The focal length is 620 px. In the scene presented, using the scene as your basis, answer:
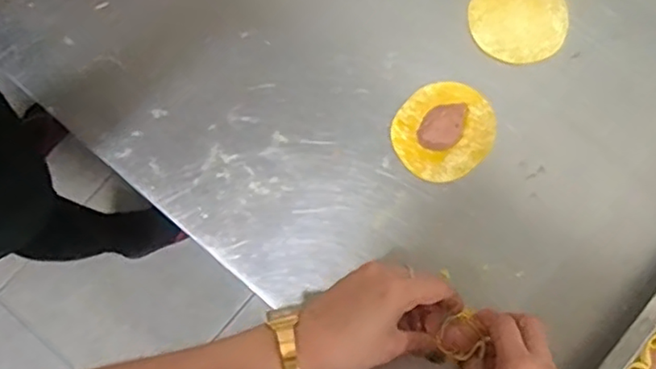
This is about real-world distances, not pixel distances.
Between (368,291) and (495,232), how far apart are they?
13.4cm

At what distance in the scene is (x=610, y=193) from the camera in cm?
48.0

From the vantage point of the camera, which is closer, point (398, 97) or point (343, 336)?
point (343, 336)

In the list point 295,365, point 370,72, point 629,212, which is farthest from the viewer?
point 370,72

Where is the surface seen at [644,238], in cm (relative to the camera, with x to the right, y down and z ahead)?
(25.7, 4.4, 47.2)

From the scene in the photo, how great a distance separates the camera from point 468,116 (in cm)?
50.7

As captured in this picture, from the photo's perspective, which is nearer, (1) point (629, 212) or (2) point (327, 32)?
(1) point (629, 212)

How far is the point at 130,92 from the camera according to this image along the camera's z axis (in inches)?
22.16

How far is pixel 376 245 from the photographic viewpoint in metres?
0.503

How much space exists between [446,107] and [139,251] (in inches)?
38.21

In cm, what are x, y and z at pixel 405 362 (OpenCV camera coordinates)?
(6.2, 14.0, 48.5)

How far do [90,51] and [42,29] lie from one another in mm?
45

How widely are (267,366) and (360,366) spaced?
0.063 m

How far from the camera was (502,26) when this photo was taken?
20.40 inches

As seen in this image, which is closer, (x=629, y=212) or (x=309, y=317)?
(x=309, y=317)

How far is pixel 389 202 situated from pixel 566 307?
16.6cm

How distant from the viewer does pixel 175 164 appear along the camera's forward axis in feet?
1.785

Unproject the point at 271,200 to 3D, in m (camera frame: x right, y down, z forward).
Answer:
(-0.043, 0.013, 0.521)

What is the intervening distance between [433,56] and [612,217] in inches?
7.89

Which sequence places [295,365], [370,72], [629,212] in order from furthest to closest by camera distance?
1. [370,72]
2. [629,212]
3. [295,365]

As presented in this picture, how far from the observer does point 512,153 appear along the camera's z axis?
502 millimetres

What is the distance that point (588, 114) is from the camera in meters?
0.491

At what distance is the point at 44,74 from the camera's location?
57.2 cm
